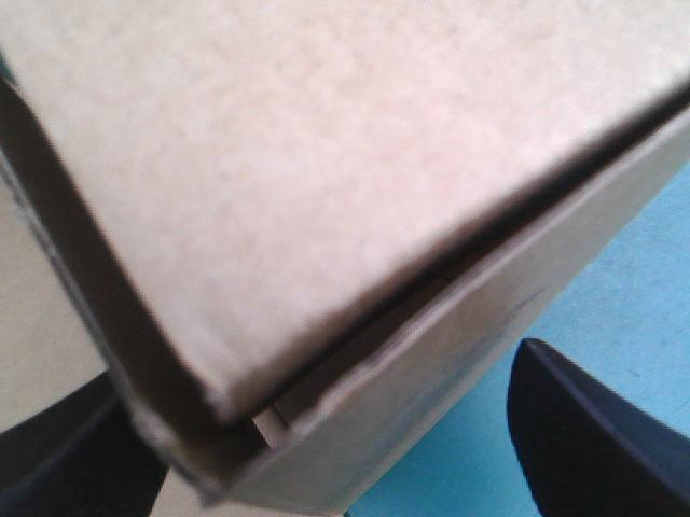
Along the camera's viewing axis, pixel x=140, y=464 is 9.8 cm out.
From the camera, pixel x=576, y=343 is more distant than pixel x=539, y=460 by 12.5 cm.
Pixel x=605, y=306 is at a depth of 23.5 cm.
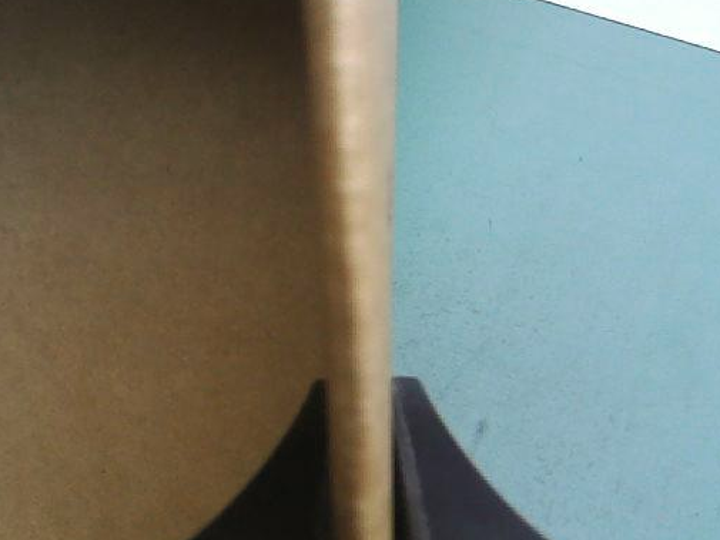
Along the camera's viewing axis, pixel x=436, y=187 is 51.4 cm out.
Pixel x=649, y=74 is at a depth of 55.5 cm.
